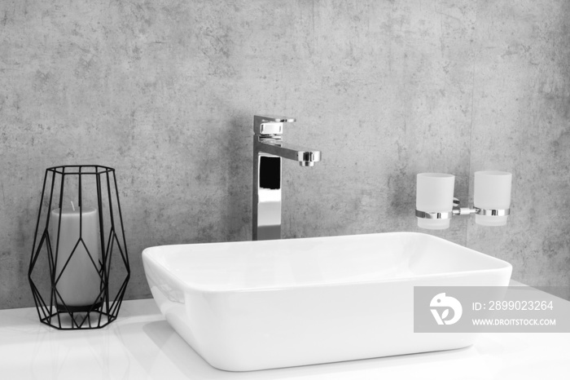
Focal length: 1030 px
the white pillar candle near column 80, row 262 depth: 5ft.
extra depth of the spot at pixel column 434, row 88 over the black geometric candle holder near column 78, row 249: 1ft.
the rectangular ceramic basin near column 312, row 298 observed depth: 4ft.
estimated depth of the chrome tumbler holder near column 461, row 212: 6ft.
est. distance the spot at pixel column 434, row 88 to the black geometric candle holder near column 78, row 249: 2ft.
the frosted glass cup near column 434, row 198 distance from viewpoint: 6ft.
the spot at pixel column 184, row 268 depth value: 5ft.
